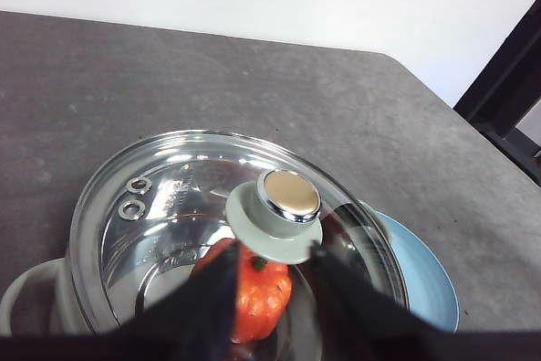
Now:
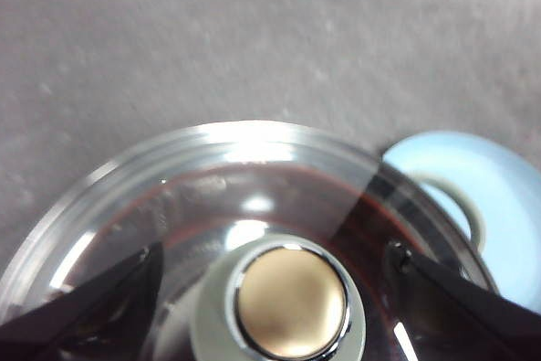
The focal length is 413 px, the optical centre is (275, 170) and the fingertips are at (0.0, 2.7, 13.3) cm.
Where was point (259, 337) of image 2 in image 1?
[276, 200]
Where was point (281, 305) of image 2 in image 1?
[287, 192]
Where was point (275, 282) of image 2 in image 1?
[283, 182]
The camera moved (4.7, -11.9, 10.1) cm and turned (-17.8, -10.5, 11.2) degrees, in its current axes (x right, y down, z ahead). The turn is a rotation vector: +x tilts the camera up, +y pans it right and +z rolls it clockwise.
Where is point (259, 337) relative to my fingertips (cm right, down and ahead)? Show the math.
Match in image 1: (276, 200)
Lens distortion: small
With the camera's turn undone = (276, 200) rotated by (17.8, 10.5, -11.2) degrees = (347, 61)
Disparity in y = 61 - 337 = -276 px
Pixels from centre = 61 - 170 = -109 px
Depth = (focal length × move down - pixels from centre × move ahead) / disparity = (413 × (-11.9) - (-109) × 10.1) / (-276) = (-4914.7 - (-1100.9)) / (-276) = -3813.8 / (-276) = 13.8 cm
Right of the camera = (x - centre x) × depth / focal length = (259 - 275) × 13.8 / 413 = -0.5 cm
Down from the camera = (y - centre y) × depth / focal length = (337 - 170) × 13.8 / 413 = 5.6 cm
From the fingertips = (right, down, depth) - fingertips = (-0.5, 5.6, 13.8) - (0.0, 2.7, 13.3) = (-0.5, 2.9, 0.5) cm
Between the fingers? no
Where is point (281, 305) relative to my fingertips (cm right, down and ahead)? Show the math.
Match in image 1: (287, 192)
Lens distortion: small
With the camera's turn undone = (287, 192) rotated by (17.8, 10.5, -11.2) degrees = (357, 50)
Disparity in y = 50 - 305 = -255 px
Pixels from centre = 50 - 170 = -120 px
Depth = (focal length × move down - pixels from centre × move ahead) / disparity = (413 × (-11.9) - (-120) × 10.1) / (-255) = (-4914.7 - (-1212)) / (-255) = -3702.7 / (-255) = 14.5 cm
Right of the camera = (x - centre x) × depth / focal length = (281 - 275) × 14.5 / 413 = 0.2 cm
Down from the camera = (y - centre y) × depth / focal length = (305 - 170) × 14.5 / 413 = 4.7 cm
From the fingertips = (right, down, depth) - fingertips = (0.2, 4.7, 14.5) - (0.0, 2.7, 13.3) = (0.2, 2.0, 1.2) cm
Between the fingers? no
